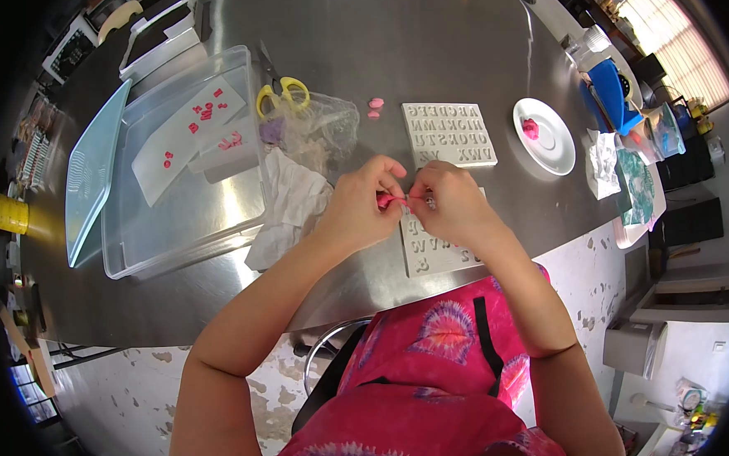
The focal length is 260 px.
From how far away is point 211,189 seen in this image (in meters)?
0.29

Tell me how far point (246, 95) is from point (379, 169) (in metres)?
0.25

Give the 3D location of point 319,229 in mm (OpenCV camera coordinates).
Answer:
(-45, 2, 255)

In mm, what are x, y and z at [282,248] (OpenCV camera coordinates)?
(-94, 23, 280)

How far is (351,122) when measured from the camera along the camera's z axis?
0.32 meters

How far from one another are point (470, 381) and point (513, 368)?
144mm

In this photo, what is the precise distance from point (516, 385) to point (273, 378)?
1.04m

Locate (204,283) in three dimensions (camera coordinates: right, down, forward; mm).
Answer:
(-208, 70, 277)

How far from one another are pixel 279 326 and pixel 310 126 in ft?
0.78

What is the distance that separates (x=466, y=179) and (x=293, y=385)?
1.15 metres

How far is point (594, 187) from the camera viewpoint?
1.154ft

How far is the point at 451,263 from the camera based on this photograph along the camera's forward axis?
299mm

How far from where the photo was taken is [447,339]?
38.3 centimetres

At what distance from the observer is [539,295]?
0.737 ft

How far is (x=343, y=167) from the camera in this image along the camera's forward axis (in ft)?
1.05

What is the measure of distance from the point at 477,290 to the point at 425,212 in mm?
294

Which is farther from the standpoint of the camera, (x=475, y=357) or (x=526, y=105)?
(x=475, y=357)

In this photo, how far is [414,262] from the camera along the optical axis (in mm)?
298

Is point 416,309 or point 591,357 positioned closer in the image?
point 416,309

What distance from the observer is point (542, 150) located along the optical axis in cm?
34.0
